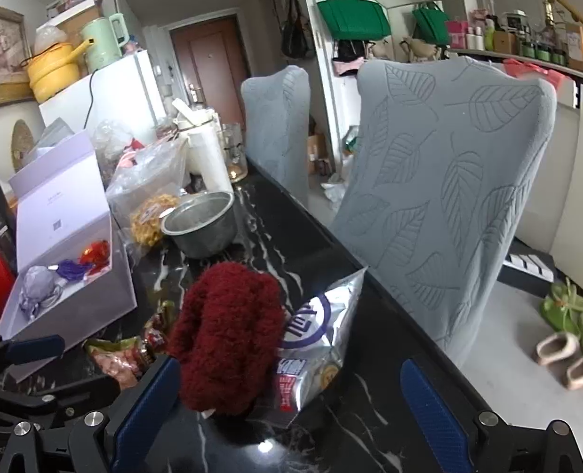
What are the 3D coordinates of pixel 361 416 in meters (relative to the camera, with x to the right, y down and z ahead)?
(0.046, 0.116, 0.158)

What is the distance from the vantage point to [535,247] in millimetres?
1093

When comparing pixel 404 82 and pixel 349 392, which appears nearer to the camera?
pixel 349 392

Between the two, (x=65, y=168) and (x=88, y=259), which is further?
(x=65, y=168)

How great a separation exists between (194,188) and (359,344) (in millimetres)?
488

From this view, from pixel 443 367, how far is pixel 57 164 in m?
0.746

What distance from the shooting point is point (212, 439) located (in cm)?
15.9

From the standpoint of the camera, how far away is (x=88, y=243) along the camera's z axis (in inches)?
16.53

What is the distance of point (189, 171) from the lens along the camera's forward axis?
0.548 meters

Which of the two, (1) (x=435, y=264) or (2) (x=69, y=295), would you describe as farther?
(1) (x=435, y=264)

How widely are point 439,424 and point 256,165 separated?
1.996 feet

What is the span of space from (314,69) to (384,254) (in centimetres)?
188.6

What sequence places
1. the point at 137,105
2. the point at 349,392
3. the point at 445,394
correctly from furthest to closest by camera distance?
the point at 137,105, the point at 349,392, the point at 445,394

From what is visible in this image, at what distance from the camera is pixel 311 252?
1.047 feet

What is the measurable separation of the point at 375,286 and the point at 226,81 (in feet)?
13.289

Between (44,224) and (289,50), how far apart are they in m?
2.170

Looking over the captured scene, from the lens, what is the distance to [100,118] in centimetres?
90.6

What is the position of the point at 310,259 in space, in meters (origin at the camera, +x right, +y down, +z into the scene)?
(0.021, 0.024, 0.310)

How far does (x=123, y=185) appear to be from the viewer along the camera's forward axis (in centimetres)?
41.8

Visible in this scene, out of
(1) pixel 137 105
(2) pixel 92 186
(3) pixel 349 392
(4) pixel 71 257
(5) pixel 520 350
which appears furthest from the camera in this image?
(1) pixel 137 105

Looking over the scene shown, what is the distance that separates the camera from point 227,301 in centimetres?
16.3

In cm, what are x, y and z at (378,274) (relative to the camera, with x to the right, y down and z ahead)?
(16.9, 7.1, 54.5)

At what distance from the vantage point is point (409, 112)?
47.8 cm
